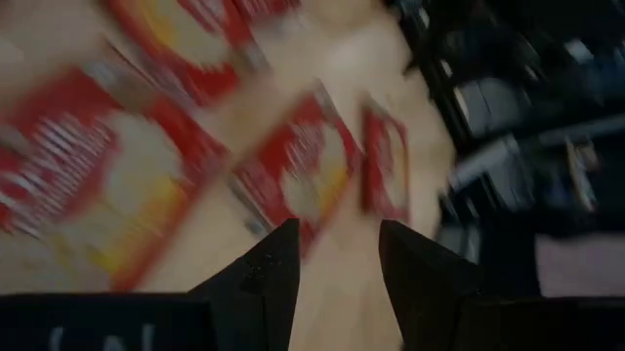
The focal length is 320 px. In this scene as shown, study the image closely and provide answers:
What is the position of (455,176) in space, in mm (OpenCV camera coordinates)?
(282, -3, 631)

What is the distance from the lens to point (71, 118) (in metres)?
0.17

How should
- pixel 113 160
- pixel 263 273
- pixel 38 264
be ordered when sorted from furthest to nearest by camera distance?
pixel 113 160, pixel 38 264, pixel 263 273

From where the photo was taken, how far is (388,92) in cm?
49.6

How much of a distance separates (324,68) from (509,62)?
0.634 ft

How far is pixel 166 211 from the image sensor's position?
203mm

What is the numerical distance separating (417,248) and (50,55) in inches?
8.87

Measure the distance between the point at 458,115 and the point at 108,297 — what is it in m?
0.75

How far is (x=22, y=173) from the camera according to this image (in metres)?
0.16

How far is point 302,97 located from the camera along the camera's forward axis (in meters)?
0.34

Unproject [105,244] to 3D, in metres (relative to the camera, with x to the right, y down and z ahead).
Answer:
(-0.119, 0.037, 0.178)

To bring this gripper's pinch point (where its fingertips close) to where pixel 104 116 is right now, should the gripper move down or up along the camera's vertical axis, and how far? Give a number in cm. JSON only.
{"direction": "up", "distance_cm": 5.6}

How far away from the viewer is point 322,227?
0.32m

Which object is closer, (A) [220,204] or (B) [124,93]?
(B) [124,93]

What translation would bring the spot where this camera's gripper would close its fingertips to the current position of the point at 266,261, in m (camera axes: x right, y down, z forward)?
(-0.021, 0.000, -0.038)

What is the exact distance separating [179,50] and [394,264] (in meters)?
0.22

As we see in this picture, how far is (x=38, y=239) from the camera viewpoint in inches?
6.32

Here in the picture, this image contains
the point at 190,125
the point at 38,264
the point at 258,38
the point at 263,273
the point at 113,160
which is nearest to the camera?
the point at 263,273

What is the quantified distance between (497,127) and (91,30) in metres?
0.68

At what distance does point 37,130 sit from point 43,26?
68 mm

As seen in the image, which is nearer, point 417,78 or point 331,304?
point 331,304

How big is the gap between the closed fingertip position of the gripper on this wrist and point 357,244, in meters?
0.27

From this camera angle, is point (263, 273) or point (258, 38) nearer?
point (263, 273)

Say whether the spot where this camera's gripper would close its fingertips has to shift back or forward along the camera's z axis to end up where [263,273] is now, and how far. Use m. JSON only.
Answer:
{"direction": "back", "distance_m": 0.043}

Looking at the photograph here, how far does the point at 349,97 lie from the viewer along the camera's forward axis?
410mm

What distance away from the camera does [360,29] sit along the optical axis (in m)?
0.47

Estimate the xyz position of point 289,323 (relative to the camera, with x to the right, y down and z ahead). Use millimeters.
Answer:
(-7, 39, 86)
